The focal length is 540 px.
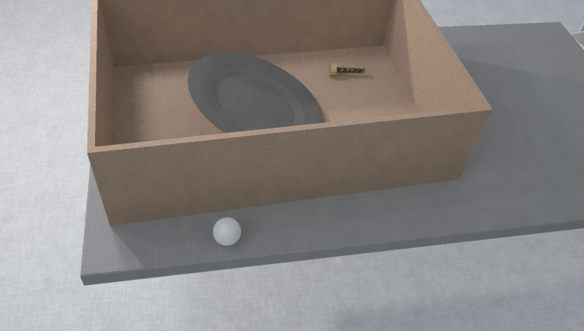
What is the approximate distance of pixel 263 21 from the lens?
1081mm

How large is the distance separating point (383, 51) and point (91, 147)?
0.703 m

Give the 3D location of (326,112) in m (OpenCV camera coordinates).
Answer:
(0.068, -0.104, 1.043)

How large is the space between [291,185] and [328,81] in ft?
1.065

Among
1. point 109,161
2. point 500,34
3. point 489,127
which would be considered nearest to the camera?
point 109,161

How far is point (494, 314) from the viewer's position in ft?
4.914

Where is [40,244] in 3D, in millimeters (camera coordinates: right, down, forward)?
(-721, 226, 1533)

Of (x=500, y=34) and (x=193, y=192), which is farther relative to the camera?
(x=500, y=34)

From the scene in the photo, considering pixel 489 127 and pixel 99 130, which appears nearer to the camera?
pixel 99 130

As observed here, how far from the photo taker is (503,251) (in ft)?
5.377

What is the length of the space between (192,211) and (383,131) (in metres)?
0.327

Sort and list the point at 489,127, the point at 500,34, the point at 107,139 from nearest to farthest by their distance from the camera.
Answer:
the point at 107,139
the point at 489,127
the point at 500,34

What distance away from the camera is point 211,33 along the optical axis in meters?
1.075

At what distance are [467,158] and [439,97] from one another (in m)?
0.130

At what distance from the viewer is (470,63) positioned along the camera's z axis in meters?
1.186

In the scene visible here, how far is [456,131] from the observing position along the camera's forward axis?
0.851m

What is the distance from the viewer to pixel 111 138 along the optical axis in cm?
90.3

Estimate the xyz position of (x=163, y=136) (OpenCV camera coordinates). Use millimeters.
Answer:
(-232, -53, 968)

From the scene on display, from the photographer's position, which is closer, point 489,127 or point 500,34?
point 489,127

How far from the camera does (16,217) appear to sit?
1.586 m

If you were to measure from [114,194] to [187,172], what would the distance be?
4.43 inches

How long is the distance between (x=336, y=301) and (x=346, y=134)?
810 millimetres

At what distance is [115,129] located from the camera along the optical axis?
970mm
